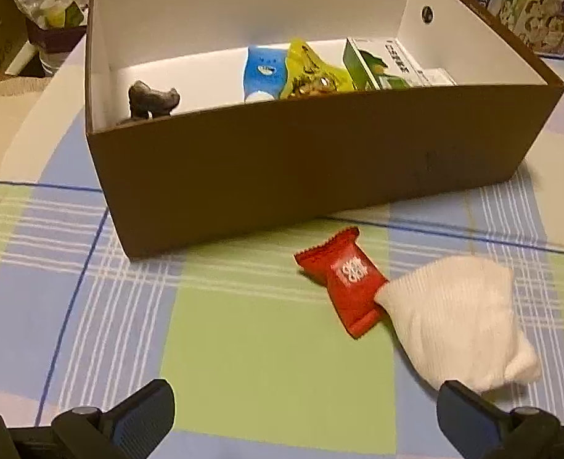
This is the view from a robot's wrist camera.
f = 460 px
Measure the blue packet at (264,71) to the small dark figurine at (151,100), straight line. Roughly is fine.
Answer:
14cm
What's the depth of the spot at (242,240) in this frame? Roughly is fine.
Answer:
33cm
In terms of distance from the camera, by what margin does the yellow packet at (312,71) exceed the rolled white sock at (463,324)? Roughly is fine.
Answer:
20cm
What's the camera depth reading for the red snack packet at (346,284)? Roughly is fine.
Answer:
29cm
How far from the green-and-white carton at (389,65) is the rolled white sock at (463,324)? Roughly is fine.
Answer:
29cm
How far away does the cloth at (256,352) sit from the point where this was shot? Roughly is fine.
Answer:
28cm
